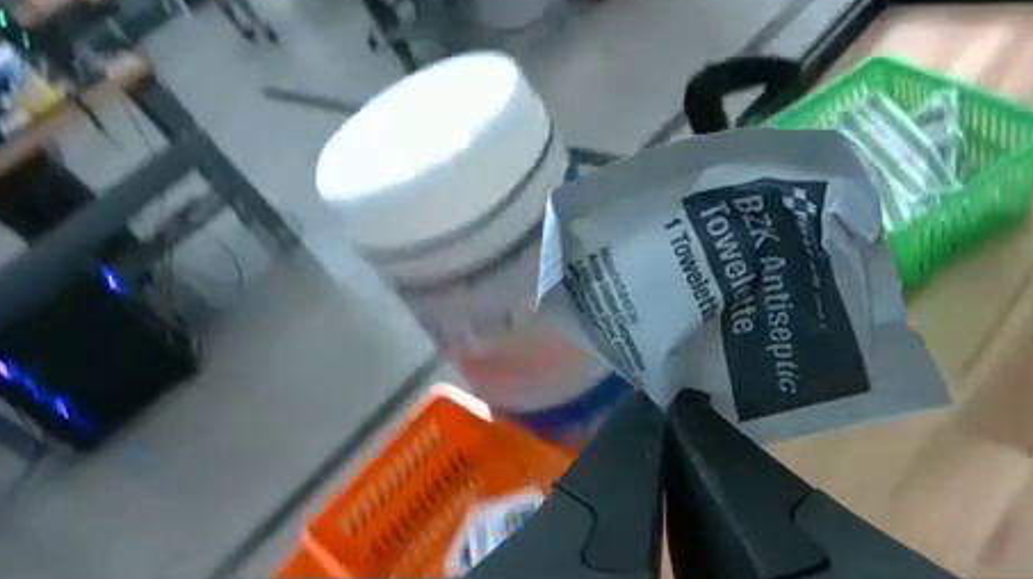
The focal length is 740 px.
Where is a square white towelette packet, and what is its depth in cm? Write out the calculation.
Location: (744, 304)
Opposite edges: (554, 328), (891, 255)
Size in pixels = √((891 − 554)² + (328 − 255)²) = 345 px
Real size ≈ 4.4 cm
Depth = focal length × real size ÷ size in pixels = 740 × 4.4 ÷ 345 = 9.4 cm
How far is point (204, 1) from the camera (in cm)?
525.4
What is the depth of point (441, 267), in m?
0.312
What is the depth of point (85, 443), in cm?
250.0
